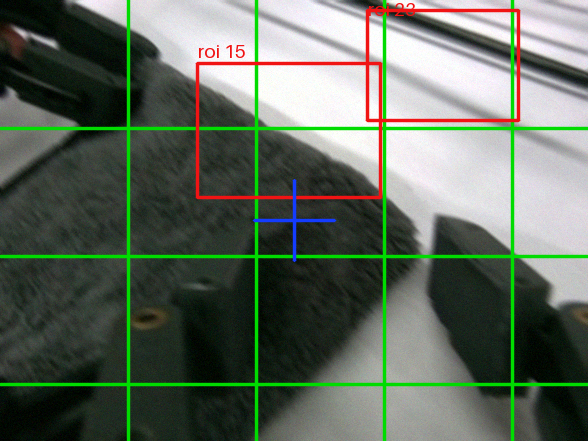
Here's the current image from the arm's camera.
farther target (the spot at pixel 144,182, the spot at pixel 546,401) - the spot at pixel 144,182
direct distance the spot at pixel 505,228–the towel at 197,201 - 9 cm
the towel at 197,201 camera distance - 12 cm
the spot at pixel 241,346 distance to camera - 8 cm
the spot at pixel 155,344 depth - 6 cm
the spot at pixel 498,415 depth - 9 cm
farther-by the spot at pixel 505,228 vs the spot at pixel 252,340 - 2 cm
